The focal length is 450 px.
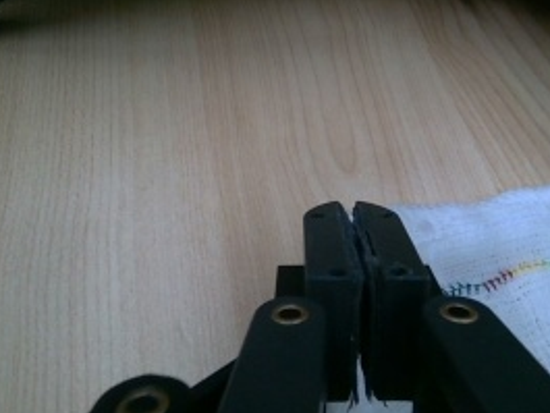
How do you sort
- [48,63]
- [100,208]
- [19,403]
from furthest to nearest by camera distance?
[48,63], [100,208], [19,403]

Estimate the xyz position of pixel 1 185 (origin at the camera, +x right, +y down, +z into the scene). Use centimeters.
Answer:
(-8.2, -0.6, 14.3)

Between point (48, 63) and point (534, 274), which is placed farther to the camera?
point (48, 63)

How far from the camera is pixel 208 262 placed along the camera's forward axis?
5.17 inches

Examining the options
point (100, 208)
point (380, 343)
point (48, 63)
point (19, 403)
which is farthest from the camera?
point (48, 63)

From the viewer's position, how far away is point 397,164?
150 millimetres

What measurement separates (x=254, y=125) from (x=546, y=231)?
4.05 inches

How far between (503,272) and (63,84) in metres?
0.160

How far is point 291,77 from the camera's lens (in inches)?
6.62

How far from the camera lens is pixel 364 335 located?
8.0 cm

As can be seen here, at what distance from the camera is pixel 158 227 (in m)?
0.137

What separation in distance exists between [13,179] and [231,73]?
80 mm

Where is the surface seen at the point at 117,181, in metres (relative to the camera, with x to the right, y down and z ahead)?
(-0.049, -0.008, 0.144)

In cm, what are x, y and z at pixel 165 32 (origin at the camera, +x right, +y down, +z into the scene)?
(-4.2, -6.8, 17.8)

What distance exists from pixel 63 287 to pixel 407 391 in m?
0.096

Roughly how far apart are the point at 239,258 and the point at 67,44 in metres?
0.109

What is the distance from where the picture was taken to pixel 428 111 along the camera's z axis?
162 mm

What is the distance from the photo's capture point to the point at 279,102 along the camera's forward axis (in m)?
0.162

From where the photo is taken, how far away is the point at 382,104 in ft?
0.535

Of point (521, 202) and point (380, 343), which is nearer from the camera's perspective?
point (380, 343)

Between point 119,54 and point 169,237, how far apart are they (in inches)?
3.12

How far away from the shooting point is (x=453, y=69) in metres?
0.174
